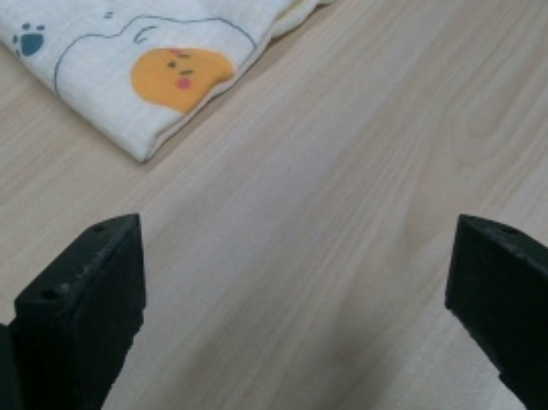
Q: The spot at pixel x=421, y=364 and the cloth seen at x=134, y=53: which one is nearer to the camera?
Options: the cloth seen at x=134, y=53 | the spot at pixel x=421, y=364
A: the spot at pixel x=421, y=364
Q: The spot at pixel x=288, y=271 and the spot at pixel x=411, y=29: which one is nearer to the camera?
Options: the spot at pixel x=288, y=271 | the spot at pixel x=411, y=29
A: the spot at pixel x=288, y=271
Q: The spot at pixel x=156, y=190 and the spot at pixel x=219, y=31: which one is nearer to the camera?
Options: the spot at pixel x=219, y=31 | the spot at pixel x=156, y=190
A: the spot at pixel x=156, y=190
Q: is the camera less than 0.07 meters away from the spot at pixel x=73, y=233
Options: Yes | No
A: No
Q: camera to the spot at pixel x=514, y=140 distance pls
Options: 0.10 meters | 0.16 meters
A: 0.16 meters
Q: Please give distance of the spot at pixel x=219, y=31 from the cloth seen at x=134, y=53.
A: 0.03 meters
